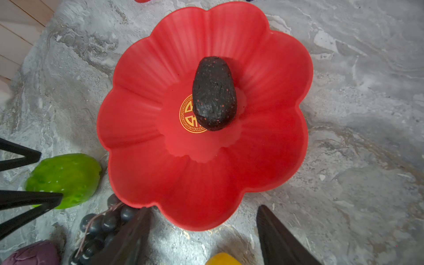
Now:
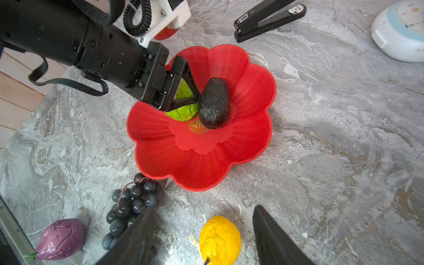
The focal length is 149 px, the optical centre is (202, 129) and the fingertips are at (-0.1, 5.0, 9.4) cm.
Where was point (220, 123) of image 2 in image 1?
[228, 121]
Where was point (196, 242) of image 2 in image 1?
out of view
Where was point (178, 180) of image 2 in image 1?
[166, 211]
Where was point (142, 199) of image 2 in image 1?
[119, 230]
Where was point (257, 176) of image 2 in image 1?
[275, 197]
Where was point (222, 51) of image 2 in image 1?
[225, 13]
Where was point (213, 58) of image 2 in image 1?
[213, 23]
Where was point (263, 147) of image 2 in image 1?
[294, 167]
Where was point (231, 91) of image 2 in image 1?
[237, 73]
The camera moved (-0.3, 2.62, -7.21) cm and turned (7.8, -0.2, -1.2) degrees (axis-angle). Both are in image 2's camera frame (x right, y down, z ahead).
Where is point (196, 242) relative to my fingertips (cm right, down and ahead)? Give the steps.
Same point in image 1: out of view, so can't triangulate
Depth: about 21.6 cm
Right of the camera: about -0.8 cm
Down from the camera: about 15.3 cm
From the fingertips = (right, down, depth) - fingertips = (-0.8, 15.3, 21.6) - (-0.1, 5.0, 9.4) = (-0.7, 10.3, 12.2) cm
Between the fingers? no
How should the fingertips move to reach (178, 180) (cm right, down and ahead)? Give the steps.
Same point in image 1: (166, 211)
Lens distortion: small
Without the rotation = (166, 211) rotated by (-7.8, 0.2, 1.2) degrees = (161, 239)
Parallax in y = 239 - 180 = 59 px
Pixels from centre = 239 - 129 = 110 px
Depth = (focal length * move down - pixels from centre * move ahead) / parallax = (149 * 2.62 - 110 * (-7.21)) / 59 = (390.38 - (-793.1)) / 59 = 1183.48 / 59 = 20.1 cm
Right of the camera: about -3.3 cm
Down from the camera: about 6.4 cm
From the fingertips = (right, down, depth) - fingertips = (-3.3, 6.4, 20.1) - (-0.1, 5.0, 9.4) = (-3.2, 1.4, 10.7) cm
Between the fingers? no
